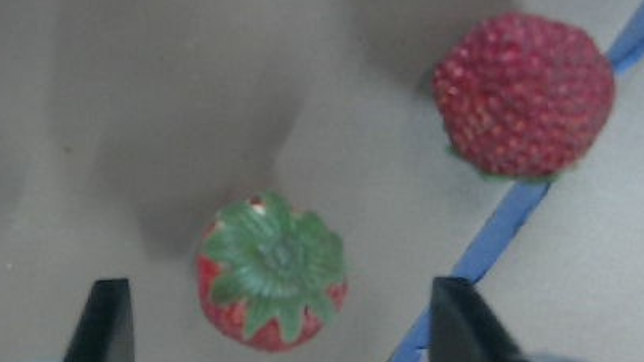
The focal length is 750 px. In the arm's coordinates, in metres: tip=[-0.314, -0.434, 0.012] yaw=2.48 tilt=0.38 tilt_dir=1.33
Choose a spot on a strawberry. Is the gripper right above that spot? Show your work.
Strawberry: at (269, 263)
Going straight down, the gripper lands at: (282, 315)
Error right in the picture ≈ -0.002 m
Error up in the picture ≈ 0.010 m
Picture right, in the arm's axes = (cos(yaw), sin(yaw)) = (cos(2.48), sin(2.48)) = (-0.789, 0.614)
Picture up, in the arm's axes = (-sin(yaw), cos(yaw)) = (-0.614, -0.789)
Move = error right × picture right + error up × picture up = -0.002 × (-0.789, 0.614) + 0.010 × (-0.614, -0.789) = (-0.005, -0.009) m
Goal = tip + move = (-0.314, -0.434) + (-0.005, -0.009) = (-0.319, -0.443) m
Length of the move = √((-0.005)² + (-0.009)²) = 0.010 m
Lined up (within 0.02 m)? 0.010 < 0.02, so yes
